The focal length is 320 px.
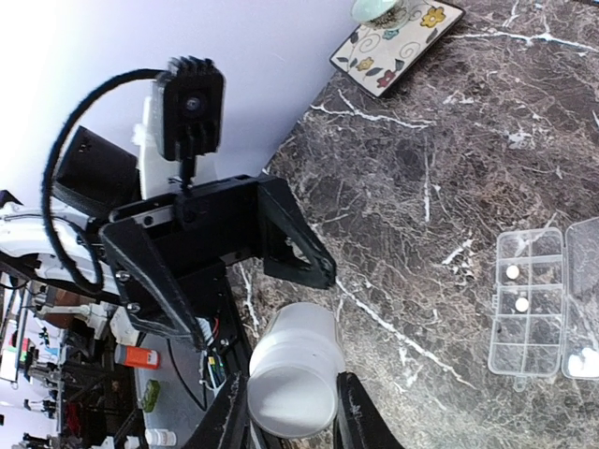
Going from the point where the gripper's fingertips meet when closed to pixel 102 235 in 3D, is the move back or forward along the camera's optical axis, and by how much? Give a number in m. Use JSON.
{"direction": "forward", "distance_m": 0.050}

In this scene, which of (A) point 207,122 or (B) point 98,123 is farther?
(B) point 98,123

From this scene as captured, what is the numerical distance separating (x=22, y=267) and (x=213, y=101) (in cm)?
39.8

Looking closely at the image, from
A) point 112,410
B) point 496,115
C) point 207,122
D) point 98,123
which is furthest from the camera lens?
point 112,410

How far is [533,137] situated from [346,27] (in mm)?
470

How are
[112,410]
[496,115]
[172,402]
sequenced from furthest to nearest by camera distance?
[112,410], [172,402], [496,115]

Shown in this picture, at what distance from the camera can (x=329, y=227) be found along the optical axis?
45.2cm

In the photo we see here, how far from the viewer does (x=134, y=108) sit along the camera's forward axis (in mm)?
529

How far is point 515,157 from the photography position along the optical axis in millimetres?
276

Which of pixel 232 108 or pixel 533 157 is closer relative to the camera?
pixel 533 157

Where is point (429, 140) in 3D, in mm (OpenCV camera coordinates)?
(175, -107, 370)

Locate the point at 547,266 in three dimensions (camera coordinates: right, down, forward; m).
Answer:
(0.231, 0.037, 0.222)

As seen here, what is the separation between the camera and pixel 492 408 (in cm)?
21.5

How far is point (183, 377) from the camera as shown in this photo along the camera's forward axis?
0.607 metres

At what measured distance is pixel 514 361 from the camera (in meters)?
0.218

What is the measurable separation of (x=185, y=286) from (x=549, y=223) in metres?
0.313

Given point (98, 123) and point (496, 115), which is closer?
point (496, 115)

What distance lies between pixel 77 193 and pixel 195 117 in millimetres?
120

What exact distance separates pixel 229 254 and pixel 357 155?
0.307m

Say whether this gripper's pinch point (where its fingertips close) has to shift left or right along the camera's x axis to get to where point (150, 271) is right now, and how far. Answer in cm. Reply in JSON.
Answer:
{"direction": "left", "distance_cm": 6.3}

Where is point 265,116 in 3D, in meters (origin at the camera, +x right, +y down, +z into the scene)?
(-0.052, -0.224, 0.634)

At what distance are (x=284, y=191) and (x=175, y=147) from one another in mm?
71

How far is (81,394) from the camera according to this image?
2482 millimetres

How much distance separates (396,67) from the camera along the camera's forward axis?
0.438 metres

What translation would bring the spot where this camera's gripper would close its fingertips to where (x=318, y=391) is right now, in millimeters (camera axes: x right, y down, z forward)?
(8, -5, -11)

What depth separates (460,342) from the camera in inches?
10.39

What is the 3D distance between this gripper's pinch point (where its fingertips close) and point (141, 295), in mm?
109
